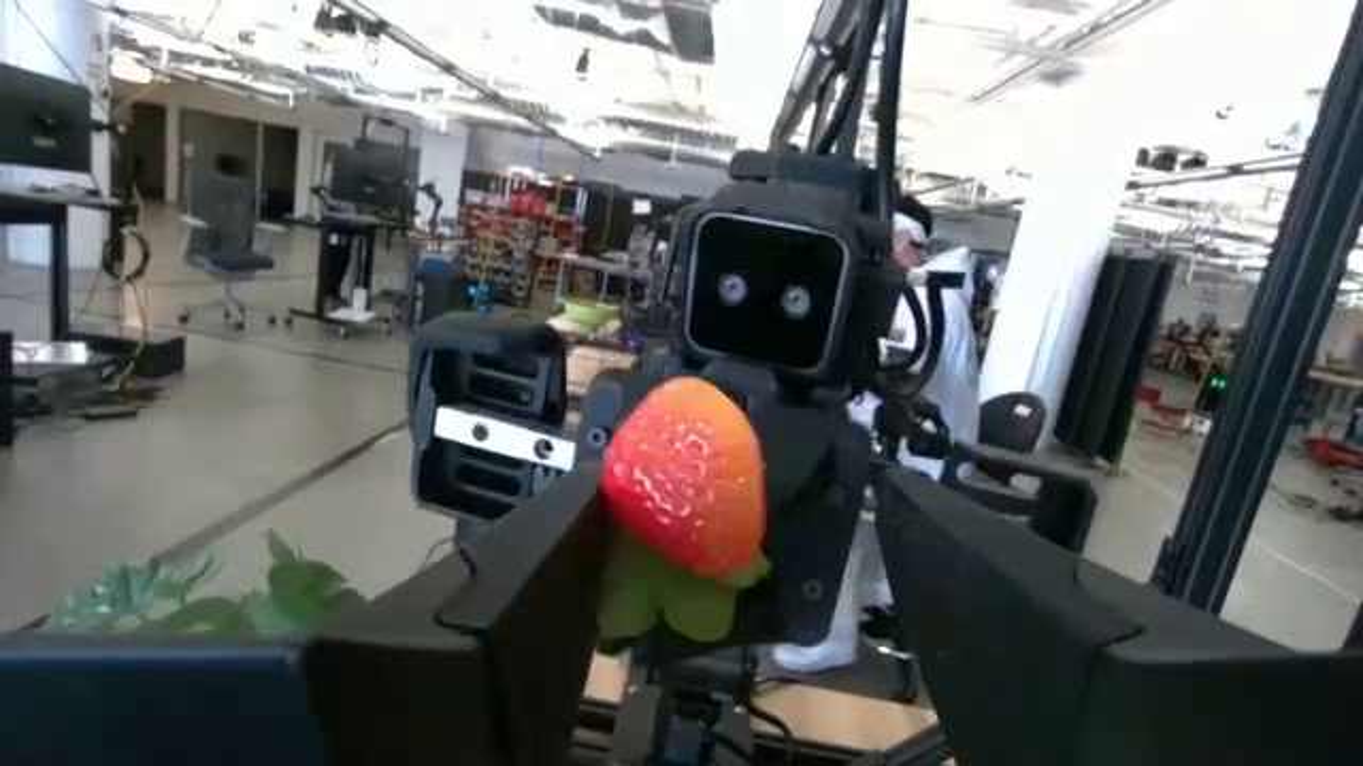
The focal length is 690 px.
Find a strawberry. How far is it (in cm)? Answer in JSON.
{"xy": [684, 492], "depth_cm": 9.9}
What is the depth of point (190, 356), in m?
4.367
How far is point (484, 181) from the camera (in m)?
5.394
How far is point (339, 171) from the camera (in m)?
5.228
